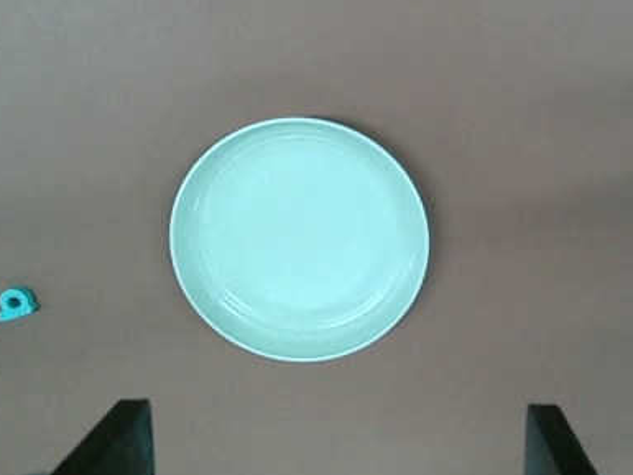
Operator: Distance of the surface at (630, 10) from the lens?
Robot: 16.9 inches
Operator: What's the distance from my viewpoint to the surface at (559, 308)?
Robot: 20.2 inches
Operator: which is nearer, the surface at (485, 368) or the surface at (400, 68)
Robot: the surface at (400, 68)
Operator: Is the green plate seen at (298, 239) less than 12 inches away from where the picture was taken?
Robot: nope
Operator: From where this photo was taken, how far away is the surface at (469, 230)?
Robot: 19.7 inches
